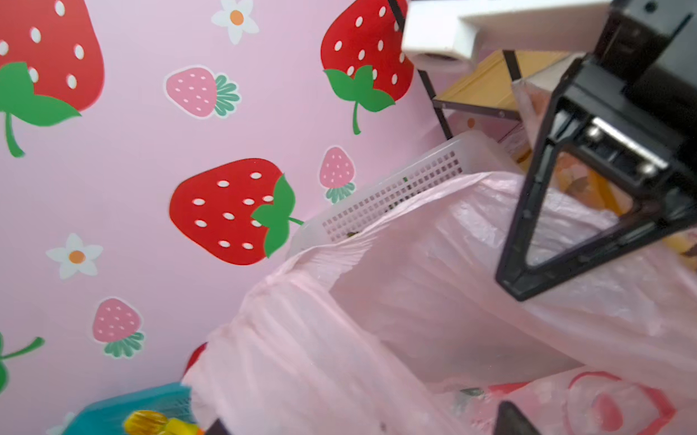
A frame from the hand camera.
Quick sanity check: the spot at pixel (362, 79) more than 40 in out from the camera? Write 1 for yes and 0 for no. 0
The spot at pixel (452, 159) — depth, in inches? about 23.3 in
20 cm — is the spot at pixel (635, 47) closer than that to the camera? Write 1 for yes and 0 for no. 1
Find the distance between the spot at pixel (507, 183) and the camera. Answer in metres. about 0.162 m
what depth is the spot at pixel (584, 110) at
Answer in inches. about 5.0 in
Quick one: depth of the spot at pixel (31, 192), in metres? about 0.527 m
